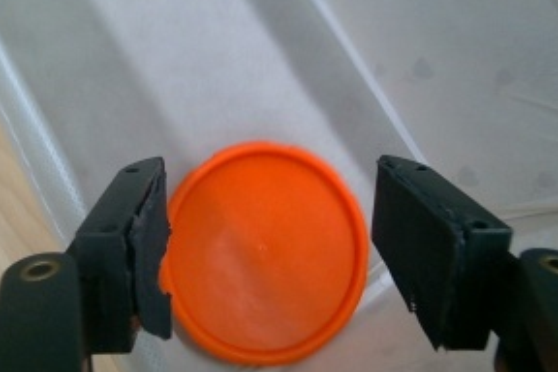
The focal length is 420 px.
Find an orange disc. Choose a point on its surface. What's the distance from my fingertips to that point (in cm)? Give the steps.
Where the fingertips would meet: at (269, 181), depth ≈ 11.2 cm
Orange disc: at (266, 262), depth ≈ 29.1 cm
Ahead = object depth − fingertip depth = 29.1 − 11.2 = 17.9 cm
Right of the fingertips ≈ 1.2 cm
Down from the fingertips ≈ 6.7 cm
Straight-line distance = √(ahead² + right² + down²) = √(17.9² + 1.2² + 6.7²) = 19.2 cm
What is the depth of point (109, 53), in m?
0.319
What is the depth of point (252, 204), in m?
0.296
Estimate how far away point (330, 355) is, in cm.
28.9
